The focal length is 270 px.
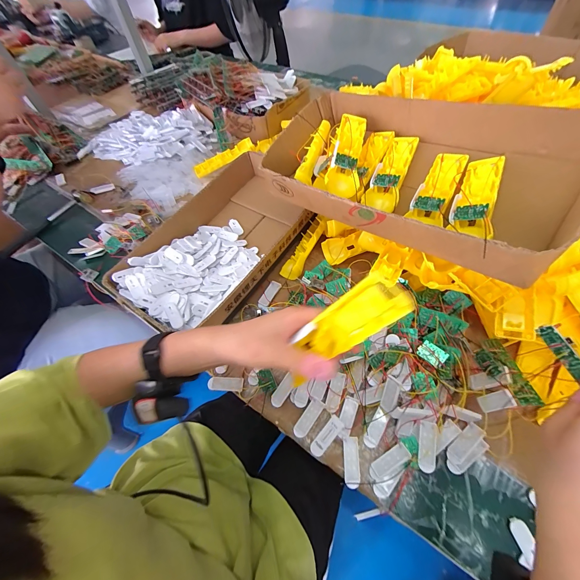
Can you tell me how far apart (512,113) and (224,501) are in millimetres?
716

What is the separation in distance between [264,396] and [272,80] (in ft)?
2.973

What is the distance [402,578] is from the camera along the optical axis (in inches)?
35.35

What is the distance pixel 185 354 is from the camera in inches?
11.17

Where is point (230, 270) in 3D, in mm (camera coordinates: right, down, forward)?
(-114, -38, 527)

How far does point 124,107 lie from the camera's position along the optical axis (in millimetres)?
1033

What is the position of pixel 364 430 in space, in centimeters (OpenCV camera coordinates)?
(10.5, 19.9, 38.7)

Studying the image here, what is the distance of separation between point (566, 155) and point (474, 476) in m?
0.434

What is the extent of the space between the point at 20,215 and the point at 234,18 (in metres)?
1.226

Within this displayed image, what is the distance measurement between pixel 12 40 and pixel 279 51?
149.5 cm

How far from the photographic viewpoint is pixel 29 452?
0.255 m

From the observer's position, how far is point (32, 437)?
0.258 metres

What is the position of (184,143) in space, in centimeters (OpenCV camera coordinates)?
(-30.5, -42.5, 79.5)

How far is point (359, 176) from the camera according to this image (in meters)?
0.440

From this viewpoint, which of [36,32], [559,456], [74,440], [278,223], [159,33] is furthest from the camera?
[36,32]

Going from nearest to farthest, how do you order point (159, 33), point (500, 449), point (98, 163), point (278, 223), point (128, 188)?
1. point (500, 449)
2. point (278, 223)
3. point (128, 188)
4. point (98, 163)
5. point (159, 33)

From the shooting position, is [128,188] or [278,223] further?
[128,188]

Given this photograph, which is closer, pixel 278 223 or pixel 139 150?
pixel 278 223

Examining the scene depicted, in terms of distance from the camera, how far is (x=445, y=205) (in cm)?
36.3

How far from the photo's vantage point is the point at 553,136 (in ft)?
1.172

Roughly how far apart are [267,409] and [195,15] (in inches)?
72.76

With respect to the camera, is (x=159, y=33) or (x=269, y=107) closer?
(x=269, y=107)

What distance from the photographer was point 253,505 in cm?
47.9
